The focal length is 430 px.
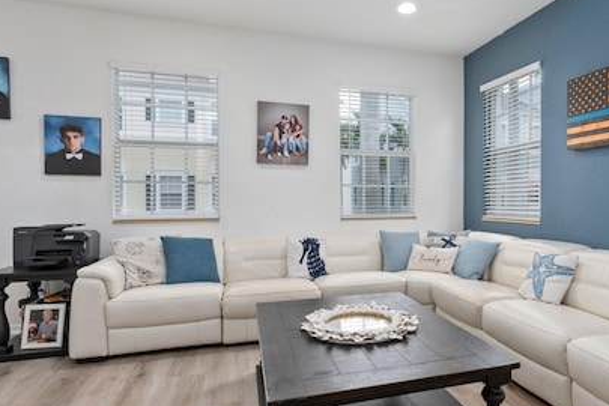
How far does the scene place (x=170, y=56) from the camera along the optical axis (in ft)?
14.1

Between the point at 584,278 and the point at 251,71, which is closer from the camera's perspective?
the point at 584,278

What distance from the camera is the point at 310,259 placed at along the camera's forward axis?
4067mm

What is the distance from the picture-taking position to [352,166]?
4681 millimetres

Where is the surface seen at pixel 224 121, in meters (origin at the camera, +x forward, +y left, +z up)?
(4.39, 0.74, 0.80)

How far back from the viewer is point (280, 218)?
4496 mm

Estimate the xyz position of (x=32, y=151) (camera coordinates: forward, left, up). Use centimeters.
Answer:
(413, 228, 44)

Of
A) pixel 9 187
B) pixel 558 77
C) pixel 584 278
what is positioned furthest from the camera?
pixel 9 187

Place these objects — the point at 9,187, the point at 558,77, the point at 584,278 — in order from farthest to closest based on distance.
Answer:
the point at 9,187 → the point at 558,77 → the point at 584,278

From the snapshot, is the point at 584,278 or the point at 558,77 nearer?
the point at 584,278

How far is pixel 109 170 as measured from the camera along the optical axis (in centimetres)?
423

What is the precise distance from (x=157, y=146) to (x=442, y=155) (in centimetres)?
303

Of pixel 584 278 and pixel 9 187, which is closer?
pixel 584 278

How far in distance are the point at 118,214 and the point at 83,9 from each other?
1822mm

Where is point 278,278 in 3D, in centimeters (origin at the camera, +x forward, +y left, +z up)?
(405, 21, -71)

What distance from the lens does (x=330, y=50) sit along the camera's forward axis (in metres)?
4.57

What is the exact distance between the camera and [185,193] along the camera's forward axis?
438 cm

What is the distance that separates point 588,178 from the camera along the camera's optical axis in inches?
119

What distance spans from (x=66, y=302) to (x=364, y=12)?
3.41 m

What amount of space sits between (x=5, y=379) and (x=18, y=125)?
83.4 inches

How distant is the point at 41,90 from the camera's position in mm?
4135

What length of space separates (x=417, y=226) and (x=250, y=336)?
2.29m

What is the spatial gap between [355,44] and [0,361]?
13.5 ft
